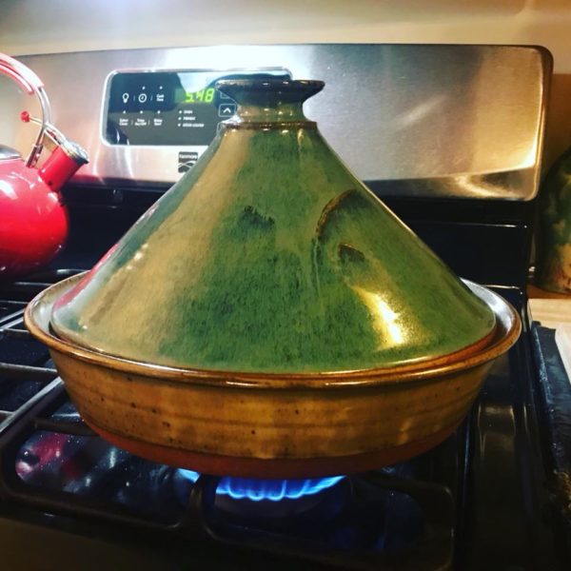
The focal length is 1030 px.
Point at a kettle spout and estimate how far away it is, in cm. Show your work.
Position in the image: (63, 165)
Endpoints: (45, 182), (80, 147)
Size in pixels = sqrt((80 - 45)^2 + (182 - 147)^2) = 49 px
Physical size ≈ 4.8 cm
Distance = focal length * physical size / size in pixels = 1030 * 4.8 / 49 = 100.9 cm
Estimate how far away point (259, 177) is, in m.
0.631
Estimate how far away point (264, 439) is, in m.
0.559
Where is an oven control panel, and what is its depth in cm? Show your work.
Position in the image: (169, 107)
Endpoints: (105, 118), (289, 78)
Size in pixels = sqrt((289 - 105)^2 + (118 - 78)^2) = 188 px
Physical size ≈ 18.6 cm
Distance = focal length * physical size / size in pixels = 1030 * 18.6 / 188 = 101.9 cm
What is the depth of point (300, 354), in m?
0.566
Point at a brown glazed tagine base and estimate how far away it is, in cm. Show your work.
Position in the image: (272, 463)
Endpoints: (87, 423), (446, 438)
Size in pixels = sqrt((446 - 87)^2 + (438 - 423)^2) = 359 px
Physical size ≈ 20.2 cm
Distance = focal length * physical size / size in pixels = 1030 * 20.2 / 359 = 58.0 cm
